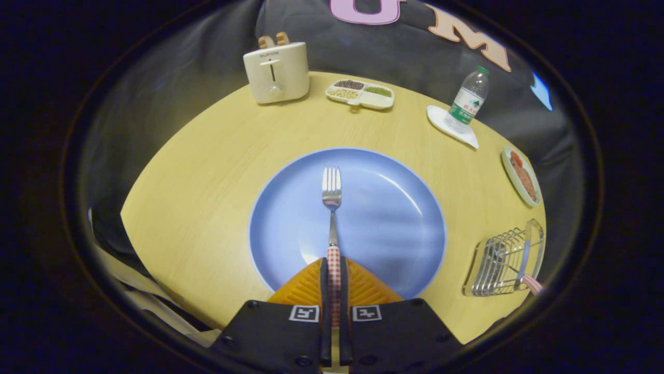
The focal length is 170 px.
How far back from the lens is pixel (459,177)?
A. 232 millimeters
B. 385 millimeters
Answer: A
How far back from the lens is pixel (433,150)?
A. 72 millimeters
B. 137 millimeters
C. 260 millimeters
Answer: C
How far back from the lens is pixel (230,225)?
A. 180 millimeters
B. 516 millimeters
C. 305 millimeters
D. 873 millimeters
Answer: A
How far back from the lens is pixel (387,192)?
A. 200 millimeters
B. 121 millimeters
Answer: A
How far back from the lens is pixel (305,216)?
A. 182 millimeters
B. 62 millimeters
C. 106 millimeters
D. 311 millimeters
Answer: A
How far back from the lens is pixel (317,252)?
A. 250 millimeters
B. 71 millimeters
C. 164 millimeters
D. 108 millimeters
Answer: C
